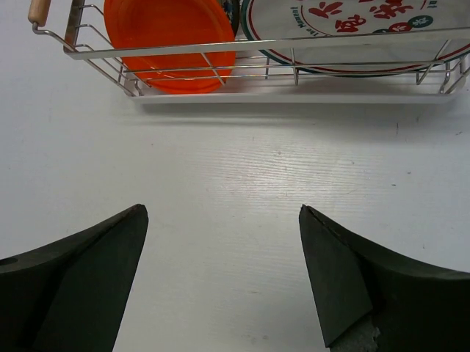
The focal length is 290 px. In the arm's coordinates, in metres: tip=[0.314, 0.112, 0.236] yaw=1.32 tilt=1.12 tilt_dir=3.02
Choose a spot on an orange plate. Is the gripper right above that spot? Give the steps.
Orange plate: pixel (168, 37)
Where the gripper would land: (278, 230)
Error right in the image: about -0.102 m
Error up in the image: about 0.210 m
Image right, in the arm's axes = (cos(yaw), sin(yaw)) = (cos(1.32), sin(1.32)) = (0.248, 0.969)
Image up, in the arm's axes = (-sin(yaw), cos(yaw)) = (-0.969, 0.248)
Move = error right * image right + error up * image up = -0.102 * (0.248, 0.969) + 0.210 * (-0.969, 0.248) = (-0.229, -0.047) m
Goal = tip + move = (0.314, 0.112) + (-0.229, -0.047) = (0.085, 0.065) m
Length of the move = sqrt((-0.229)^2 + (-0.047)^2) = 0.234 m
Lined up (within 0.02 m)? 0.234 >= 0.02, so no
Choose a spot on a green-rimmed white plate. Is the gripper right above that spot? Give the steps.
Green-rimmed white plate: pixel (352, 29)
Where the gripper would land: (278, 230)
Error right in the image: about 0.088 m
Error up in the image: about 0.174 m
Image right, in the arm's axes = (cos(yaw), sin(yaw)) = (cos(1.32), sin(1.32)) = (0.248, 0.969)
Image up, in the arm's axes = (-sin(yaw), cos(yaw)) = (-0.969, 0.248)
Move = error right * image right + error up * image up = 0.088 * (0.248, 0.969) + 0.174 * (-0.969, 0.248) = (-0.147, 0.128) m
Goal = tip + move = (0.314, 0.112) + (-0.147, 0.128) = (0.167, 0.240) m
Length of the move = sqrt((-0.147)^2 + 0.128^2) = 0.195 m
Lined up (within 0.02 m)? 0.195 >= 0.02, so no
